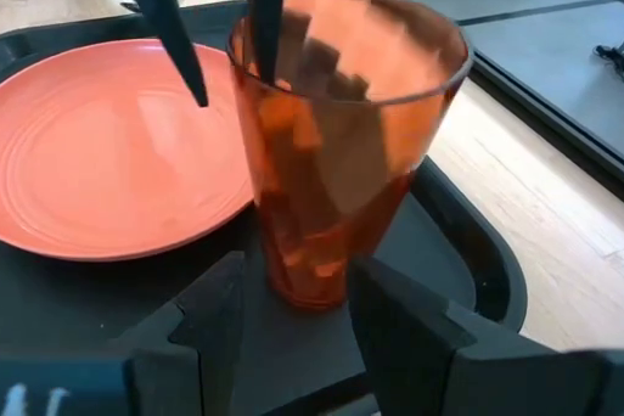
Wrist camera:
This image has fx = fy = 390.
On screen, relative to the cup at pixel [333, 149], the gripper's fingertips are lower.
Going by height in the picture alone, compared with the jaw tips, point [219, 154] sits higher.
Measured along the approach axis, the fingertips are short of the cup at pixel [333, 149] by 3.5 centimetres.
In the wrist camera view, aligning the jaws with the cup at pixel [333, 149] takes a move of 1.6 centimetres to the right and 2.5 centimetres up.
